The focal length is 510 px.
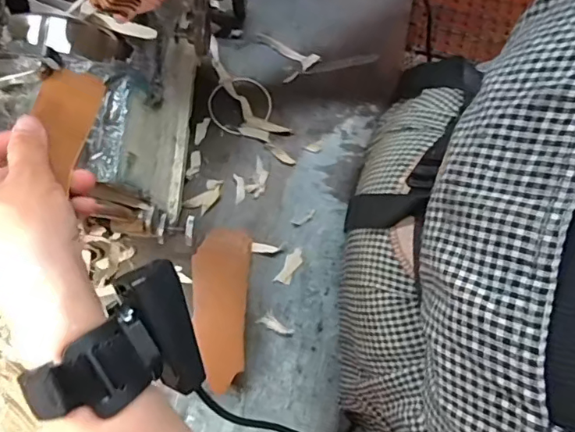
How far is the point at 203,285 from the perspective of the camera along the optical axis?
40.0 cm

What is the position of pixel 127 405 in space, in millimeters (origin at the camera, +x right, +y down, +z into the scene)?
(-71, 84, 222)

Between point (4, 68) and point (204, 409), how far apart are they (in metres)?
0.289

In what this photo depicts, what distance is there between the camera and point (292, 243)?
1.442 ft

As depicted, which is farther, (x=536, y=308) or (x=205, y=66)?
(x=205, y=66)

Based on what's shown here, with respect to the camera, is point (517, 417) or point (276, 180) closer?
point (517, 417)

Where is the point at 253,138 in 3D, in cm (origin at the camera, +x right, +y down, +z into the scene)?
(-3.1, -6.9, 45.3)

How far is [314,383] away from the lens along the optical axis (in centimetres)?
41.7

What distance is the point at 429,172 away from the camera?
29.9cm

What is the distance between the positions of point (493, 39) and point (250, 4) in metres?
0.367

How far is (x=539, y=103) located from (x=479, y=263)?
0.066 meters

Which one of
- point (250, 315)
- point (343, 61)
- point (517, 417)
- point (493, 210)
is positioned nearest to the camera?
point (517, 417)

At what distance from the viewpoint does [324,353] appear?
0.423m

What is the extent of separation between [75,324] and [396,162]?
213 mm

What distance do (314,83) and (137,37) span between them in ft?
0.590

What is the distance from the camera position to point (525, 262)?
19.0 cm

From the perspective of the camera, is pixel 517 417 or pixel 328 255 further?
pixel 328 255

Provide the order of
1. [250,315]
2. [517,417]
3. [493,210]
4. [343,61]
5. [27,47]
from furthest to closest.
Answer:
[343,61]
[250,315]
[27,47]
[493,210]
[517,417]

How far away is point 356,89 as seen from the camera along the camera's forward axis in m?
0.467

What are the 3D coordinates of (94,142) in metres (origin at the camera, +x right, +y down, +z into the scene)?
(-0.123, -0.047, 0.319)

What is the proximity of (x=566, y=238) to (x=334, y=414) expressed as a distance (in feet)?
0.926

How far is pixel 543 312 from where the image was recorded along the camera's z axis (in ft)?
0.592

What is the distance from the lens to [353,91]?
467 mm
